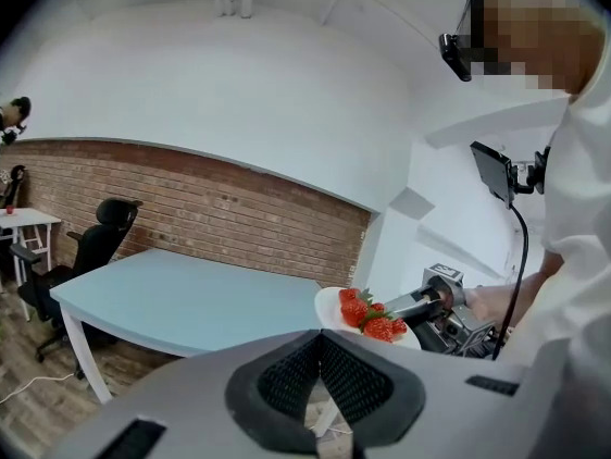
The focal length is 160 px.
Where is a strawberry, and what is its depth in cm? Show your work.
Position in the image: (354, 309)
Edge pixels: (345, 320), (364, 301)
Apparent size = sqrt((364 - 345)**2 + (320 - 301)**2) = 27 px
True size ~ 3.1 cm
Distance from the camera = focal length * true size / apparent size = 160 * 3.1 / 27 = 18.4 cm
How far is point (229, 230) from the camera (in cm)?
102.5
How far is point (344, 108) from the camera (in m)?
0.982
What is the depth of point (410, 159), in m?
1.019
